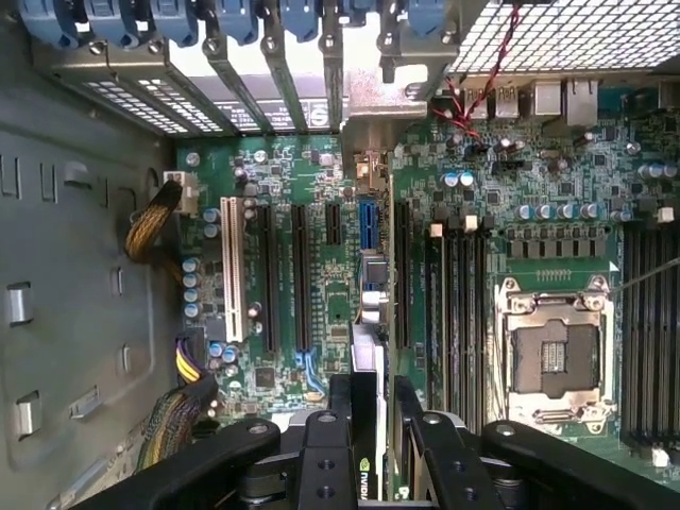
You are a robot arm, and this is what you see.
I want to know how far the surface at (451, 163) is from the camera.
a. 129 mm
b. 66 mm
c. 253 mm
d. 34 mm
c
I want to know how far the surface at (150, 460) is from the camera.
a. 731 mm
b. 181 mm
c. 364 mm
b
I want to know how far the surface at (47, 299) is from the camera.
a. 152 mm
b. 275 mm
a
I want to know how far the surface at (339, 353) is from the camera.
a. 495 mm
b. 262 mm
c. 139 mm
b
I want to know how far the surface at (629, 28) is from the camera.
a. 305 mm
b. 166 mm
b
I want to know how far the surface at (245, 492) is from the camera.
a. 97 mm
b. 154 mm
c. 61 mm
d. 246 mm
a
